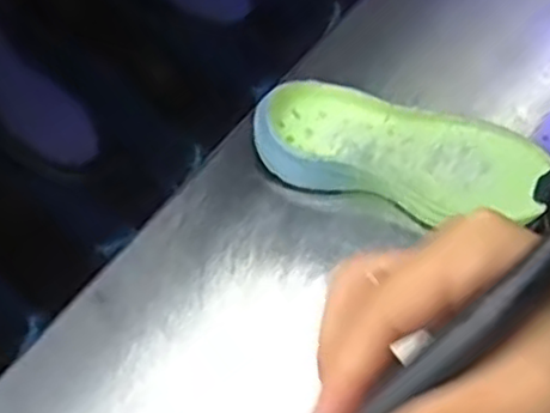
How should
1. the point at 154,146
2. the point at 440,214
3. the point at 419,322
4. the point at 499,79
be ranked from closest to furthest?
the point at 419,322, the point at 440,214, the point at 499,79, the point at 154,146

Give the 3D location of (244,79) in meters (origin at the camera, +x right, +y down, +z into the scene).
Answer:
(-0.027, -0.121, 0.803)

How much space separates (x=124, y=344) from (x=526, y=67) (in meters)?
0.399

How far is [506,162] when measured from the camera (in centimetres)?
60.6

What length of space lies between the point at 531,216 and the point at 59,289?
0.506m

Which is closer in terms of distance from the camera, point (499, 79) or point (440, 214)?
point (440, 214)

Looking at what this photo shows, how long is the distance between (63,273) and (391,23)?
423 millimetres

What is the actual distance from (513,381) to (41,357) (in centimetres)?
46.2

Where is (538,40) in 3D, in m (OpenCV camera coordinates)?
(0.228, -0.143, 0.693)

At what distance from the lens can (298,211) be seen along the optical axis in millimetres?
644

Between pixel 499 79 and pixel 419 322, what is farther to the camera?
pixel 499 79

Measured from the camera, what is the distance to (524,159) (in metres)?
0.599

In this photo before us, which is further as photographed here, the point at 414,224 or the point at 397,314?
the point at 414,224

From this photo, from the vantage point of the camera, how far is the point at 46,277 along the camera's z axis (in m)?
0.874

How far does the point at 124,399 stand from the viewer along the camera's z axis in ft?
1.905

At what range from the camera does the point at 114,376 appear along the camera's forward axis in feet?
1.934

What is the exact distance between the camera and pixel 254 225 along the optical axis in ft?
2.094

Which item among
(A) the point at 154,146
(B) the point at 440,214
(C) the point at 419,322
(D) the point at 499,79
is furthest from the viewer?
(A) the point at 154,146

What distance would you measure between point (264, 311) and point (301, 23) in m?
0.314

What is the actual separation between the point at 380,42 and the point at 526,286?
54.4 centimetres

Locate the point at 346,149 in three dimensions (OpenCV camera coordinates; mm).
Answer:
(53, -42, 605)

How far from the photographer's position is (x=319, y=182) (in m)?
0.618

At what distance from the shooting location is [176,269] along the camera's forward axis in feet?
2.054
